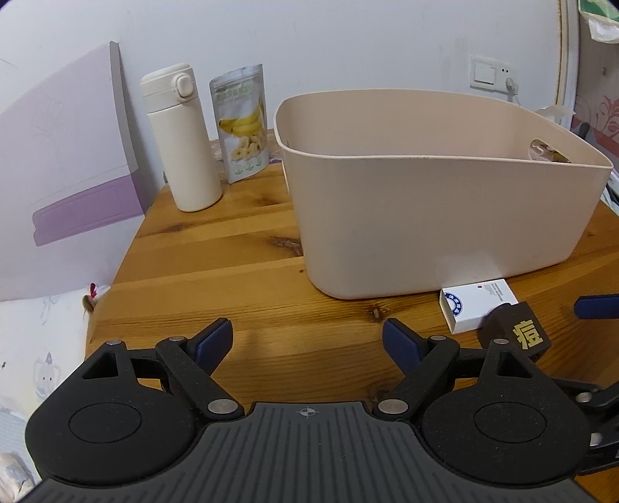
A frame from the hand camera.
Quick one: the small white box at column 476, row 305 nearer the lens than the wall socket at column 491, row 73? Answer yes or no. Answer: yes
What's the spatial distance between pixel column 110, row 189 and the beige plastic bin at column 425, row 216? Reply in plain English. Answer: The direct distance between pixel column 110, row 189 and the beige plastic bin at column 425, row 216 works out to 0.597 m.
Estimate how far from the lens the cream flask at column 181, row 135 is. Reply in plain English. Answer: The distance from the camera to the cream flask at column 181, row 135 is 0.279 m.
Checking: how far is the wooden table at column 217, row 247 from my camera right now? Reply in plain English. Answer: The z-distance from the camera to the wooden table at column 217, row 247 is 0.286 m.
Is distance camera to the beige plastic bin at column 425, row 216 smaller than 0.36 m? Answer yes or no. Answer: yes
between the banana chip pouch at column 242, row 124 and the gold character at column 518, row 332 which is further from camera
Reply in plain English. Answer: Checking the banana chip pouch at column 242, row 124 against the gold character at column 518, row 332, the farther from the camera turns out to be the banana chip pouch.
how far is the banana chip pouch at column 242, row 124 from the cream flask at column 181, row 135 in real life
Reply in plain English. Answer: The cream flask at column 181, row 135 and the banana chip pouch at column 242, row 124 sit about 0.105 m from each other.
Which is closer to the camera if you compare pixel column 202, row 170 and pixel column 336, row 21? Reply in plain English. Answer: Checking pixel column 202, row 170 against pixel column 336, row 21, the one with less depth is pixel column 202, row 170.
